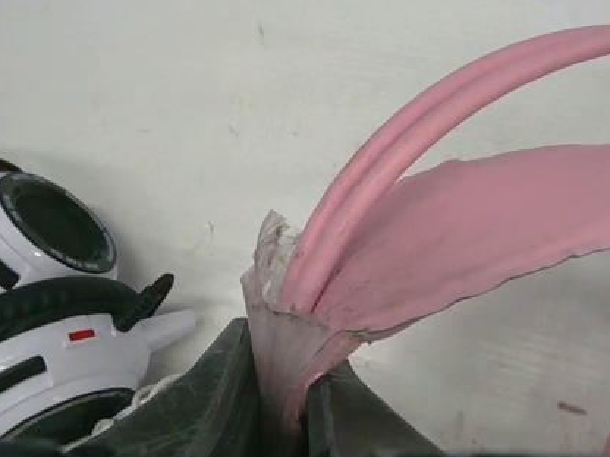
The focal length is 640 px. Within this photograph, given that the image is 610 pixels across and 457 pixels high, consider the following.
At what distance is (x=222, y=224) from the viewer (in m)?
0.350

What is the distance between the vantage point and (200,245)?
0.350 metres

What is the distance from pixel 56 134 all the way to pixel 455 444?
0.951 ft

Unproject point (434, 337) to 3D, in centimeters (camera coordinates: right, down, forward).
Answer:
(6.4, 5.4, 30.9)

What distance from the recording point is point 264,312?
11.7 centimetres

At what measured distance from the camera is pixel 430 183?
0.128 m

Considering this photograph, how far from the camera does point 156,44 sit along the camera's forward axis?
0.387 m

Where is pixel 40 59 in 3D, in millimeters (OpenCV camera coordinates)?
(-167, -106, 406)

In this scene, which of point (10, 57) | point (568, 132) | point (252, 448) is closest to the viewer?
point (252, 448)

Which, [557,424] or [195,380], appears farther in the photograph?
[557,424]

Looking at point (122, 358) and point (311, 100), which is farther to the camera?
point (311, 100)

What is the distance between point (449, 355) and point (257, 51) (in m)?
0.200

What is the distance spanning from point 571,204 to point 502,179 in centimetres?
1.4

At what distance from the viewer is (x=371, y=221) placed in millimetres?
123

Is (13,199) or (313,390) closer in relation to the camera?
(313,390)

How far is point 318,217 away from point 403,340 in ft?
0.680

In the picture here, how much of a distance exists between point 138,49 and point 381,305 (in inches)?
12.84

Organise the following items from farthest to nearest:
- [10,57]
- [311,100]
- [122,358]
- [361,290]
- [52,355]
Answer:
[10,57], [311,100], [122,358], [52,355], [361,290]

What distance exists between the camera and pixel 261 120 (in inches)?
14.11

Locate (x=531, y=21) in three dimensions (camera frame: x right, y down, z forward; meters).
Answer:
(0.118, -0.107, 0.334)

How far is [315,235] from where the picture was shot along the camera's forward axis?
0.118 meters

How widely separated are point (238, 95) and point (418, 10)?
0.359 feet

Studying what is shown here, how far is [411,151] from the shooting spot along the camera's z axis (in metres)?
0.121
